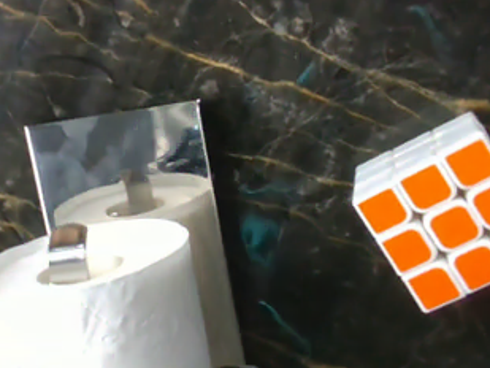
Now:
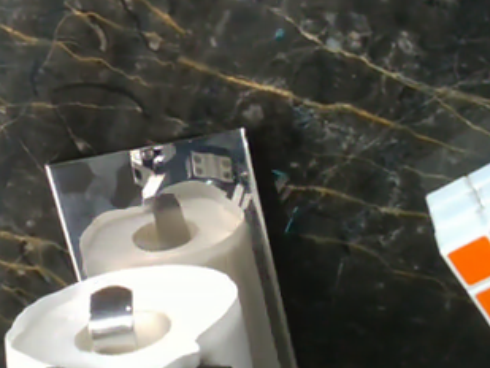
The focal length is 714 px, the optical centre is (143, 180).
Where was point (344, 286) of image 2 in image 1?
[288, 255]
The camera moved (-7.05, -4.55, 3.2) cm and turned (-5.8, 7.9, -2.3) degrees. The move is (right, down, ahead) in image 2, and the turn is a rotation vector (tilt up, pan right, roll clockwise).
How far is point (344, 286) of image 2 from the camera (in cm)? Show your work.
Match in image 1: (288, 255)
Lens distortion: small
Corrected for the turn = (288, 255) rotated by (5.8, -7.9, 2.3) degrees = (185, 185)
Shift in x = 185 - 344 = -159 px
Pixels from centre = 185 - 143 = 42 px
Depth = (focal length * move right - pixels from centre * move ahead) / shift = (714 * (-7.05) - 42 * 3.2) / (-159) = (-5033.7 - 134.4) / (-159) = -5168.1 / (-159) = 32.5 cm
